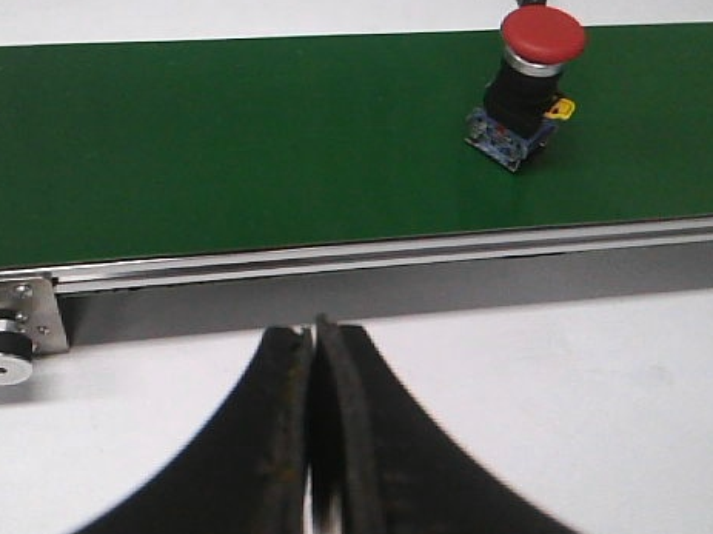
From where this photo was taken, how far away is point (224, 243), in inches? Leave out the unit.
13.4
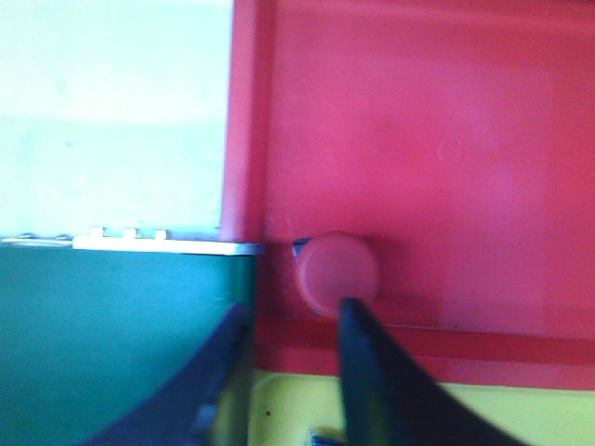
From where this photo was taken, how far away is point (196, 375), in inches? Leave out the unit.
3.5
